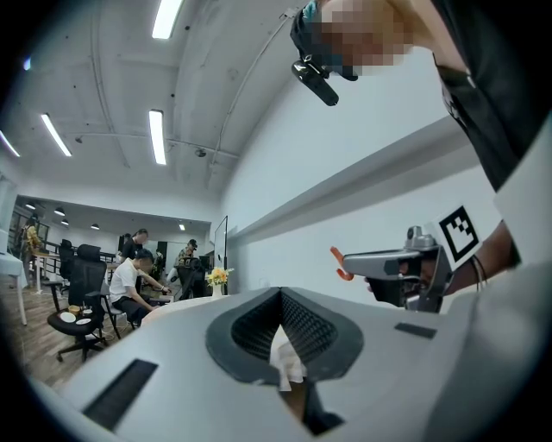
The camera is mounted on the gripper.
Given the shrimp at (x=347, y=276) and the spot at pixel (x=323, y=230), the farther one from the lens is the spot at pixel (x=323, y=230).
Seen from the camera, of the spot at pixel (x=290, y=230) and the spot at pixel (x=230, y=241) the further one is the spot at pixel (x=230, y=241).
The depth of the spot at pixel (x=232, y=205) is 220.3 cm.
Seen from the camera, the spot at pixel (x=389, y=156) lies at a depth of 44.9 cm.
The depth gap between the spot at pixel (x=374, y=192) and the farther spot at pixel (x=254, y=268) is 102.0 cm.
